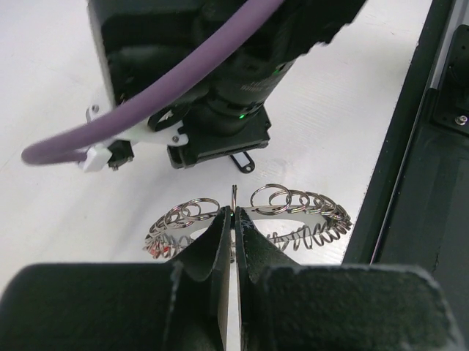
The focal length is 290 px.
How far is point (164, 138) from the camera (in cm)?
23.9
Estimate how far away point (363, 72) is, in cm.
43.0
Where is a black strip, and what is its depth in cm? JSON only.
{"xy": [371, 216], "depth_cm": 35.9}
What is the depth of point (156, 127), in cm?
22.9
